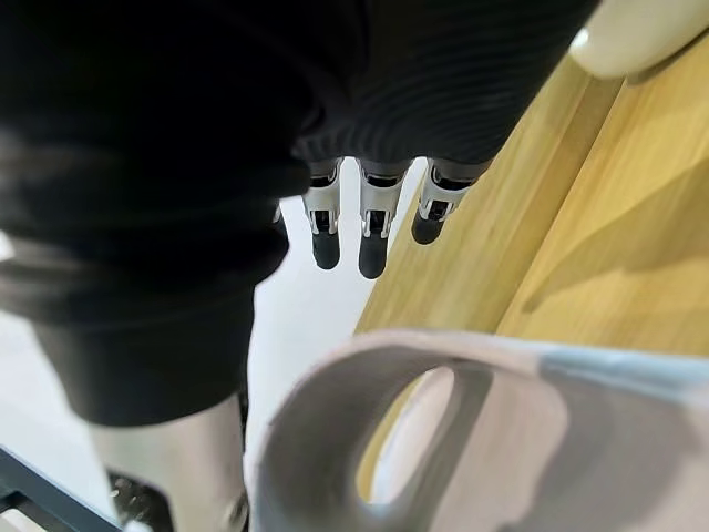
Q1. how about the spot at pixel <606, 96>, is it farther than 10 centimetres from the camera
Yes or no?
A1. yes

Q2. If you stretched a string from the spot at pixel <225, 507> straight to the spot at pixel <606, 96>, how long would it be? Tell me briefly.
A2. About 22.5 centimetres apart.

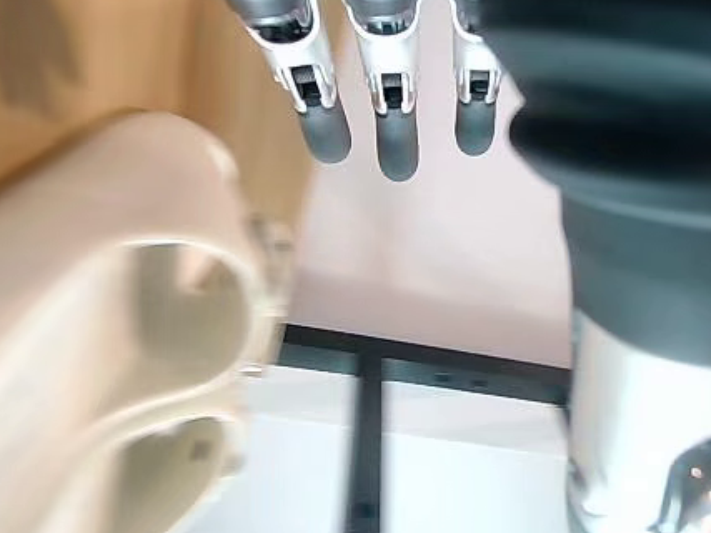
Q3. how about the spot at pixel <64, 194>, is it farther than 9 centimetres from the camera
Yes or no?
A3. yes

Q4. If you stretched a string from the spot at pixel <197, 4> straight to the spot at pixel <92, 69>, how long would it be? Tell me briefly.
A4. About 5.9 centimetres apart.

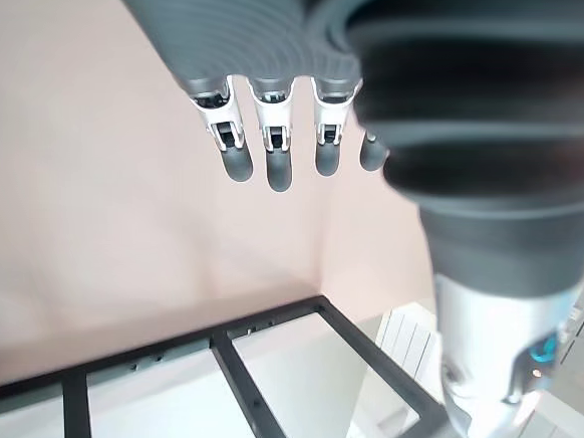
Q5. how about the spot at pixel <438, 287>, is it farther than 5 centimetres from the camera
Yes or no?
A5. yes

Q6. If you stretched a string from the spot at pixel <370, 216> straight to the spot at pixel <370, 280>, how long would it be? Tell me briefly.
A6. About 18.1 centimetres apart.

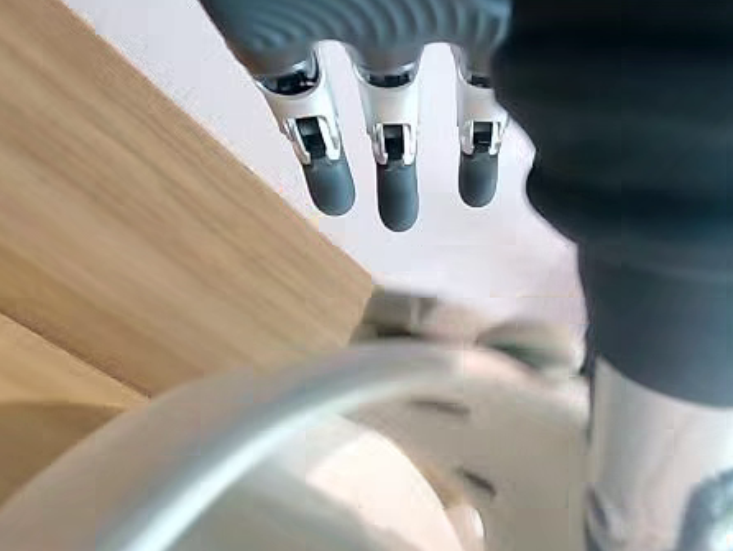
Q7. how about the spot at pixel <536, 155>, is it farther than 10 centimetres from the camera
Yes or no?
A7. no

Q8. If you stretched a string from the spot at pixel <382, 528> straight to the spot at pixel <209, 472>, how long would it be? Tell me briefly.
A8. About 7.0 centimetres apart.

